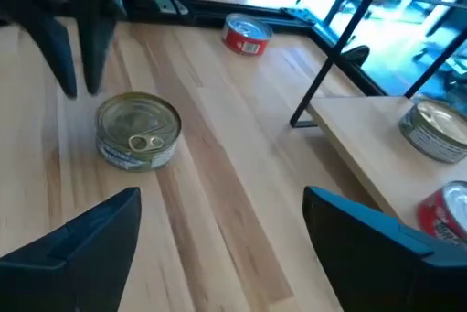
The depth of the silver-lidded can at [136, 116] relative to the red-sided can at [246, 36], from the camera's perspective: closer.
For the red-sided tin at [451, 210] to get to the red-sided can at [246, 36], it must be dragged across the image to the left.
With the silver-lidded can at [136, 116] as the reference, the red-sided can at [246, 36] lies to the right in the picture.
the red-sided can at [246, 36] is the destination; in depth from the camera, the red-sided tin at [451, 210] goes farther
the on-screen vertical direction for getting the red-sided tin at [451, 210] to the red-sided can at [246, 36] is up
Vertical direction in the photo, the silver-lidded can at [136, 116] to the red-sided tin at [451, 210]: down.
